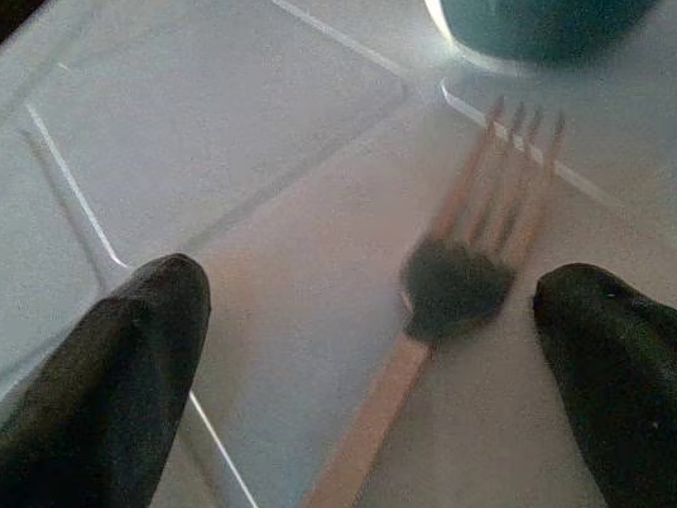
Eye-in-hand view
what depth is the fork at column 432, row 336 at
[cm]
The fork at column 432, row 336 is at a depth of 10.0 centimeters.

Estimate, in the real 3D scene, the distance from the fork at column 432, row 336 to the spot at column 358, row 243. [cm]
The segment joining the fork at column 432, row 336 and the spot at column 358, row 243 has a length of 2.9 centimeters.

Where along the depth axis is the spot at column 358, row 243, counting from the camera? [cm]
The spot at column 358, row 243 has a depth from the camera of 11.7 centimeters.

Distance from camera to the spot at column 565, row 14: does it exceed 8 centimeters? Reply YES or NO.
YES

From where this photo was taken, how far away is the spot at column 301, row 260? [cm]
The spot at column 301, row 260 appears at a camera distance of 11.4 centimeters.

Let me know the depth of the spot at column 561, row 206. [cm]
Relative to the camera, the spot at column 561, row 206 sits at a depth of 12.0 centimeters.

